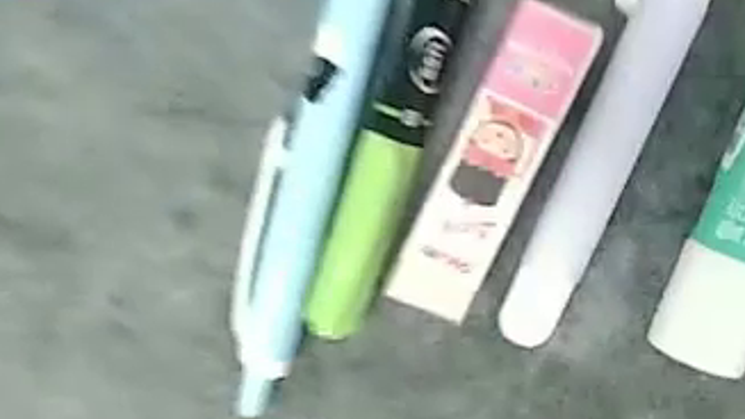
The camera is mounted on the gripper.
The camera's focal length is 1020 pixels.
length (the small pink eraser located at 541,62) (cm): 6.0
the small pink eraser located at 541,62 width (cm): 1.6
